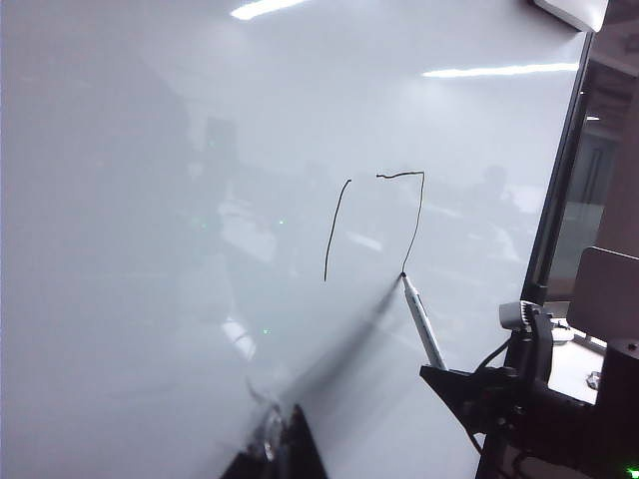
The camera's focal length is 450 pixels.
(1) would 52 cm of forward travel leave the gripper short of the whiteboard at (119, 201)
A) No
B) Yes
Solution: A) No
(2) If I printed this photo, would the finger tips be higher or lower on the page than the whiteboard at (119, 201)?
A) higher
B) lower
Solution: B) lower
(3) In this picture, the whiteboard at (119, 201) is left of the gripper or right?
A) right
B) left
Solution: B) left
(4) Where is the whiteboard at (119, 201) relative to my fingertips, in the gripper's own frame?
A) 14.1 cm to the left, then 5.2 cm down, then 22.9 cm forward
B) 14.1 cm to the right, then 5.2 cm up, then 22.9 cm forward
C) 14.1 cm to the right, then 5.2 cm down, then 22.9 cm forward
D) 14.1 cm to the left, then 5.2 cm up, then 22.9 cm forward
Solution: A) 14.1 cm to the left, then 5.2 cm down, then 22.9 cm forward
